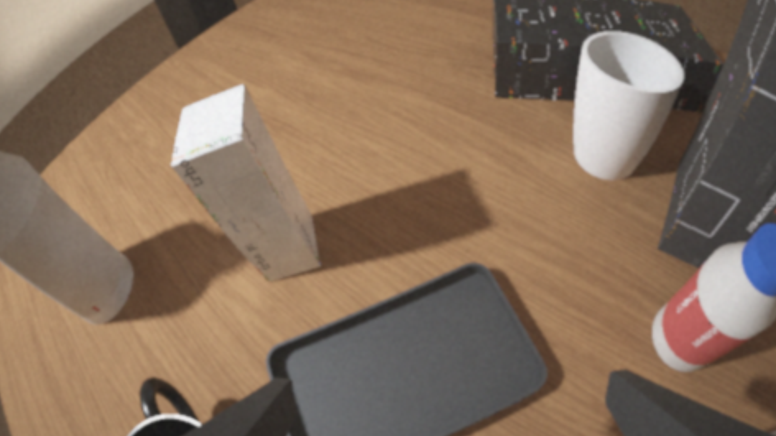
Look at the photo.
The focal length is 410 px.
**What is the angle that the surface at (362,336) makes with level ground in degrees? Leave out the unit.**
0

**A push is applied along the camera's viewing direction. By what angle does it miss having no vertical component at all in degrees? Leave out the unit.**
54

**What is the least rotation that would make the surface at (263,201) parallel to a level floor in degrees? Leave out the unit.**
90

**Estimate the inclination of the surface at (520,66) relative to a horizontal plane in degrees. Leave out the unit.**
90

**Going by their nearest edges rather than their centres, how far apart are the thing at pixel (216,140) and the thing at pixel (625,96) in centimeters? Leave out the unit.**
19.7

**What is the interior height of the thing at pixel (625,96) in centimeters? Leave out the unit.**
8.7

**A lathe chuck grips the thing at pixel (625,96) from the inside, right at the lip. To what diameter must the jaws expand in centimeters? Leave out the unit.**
6.4

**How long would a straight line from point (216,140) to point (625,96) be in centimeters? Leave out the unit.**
22.4

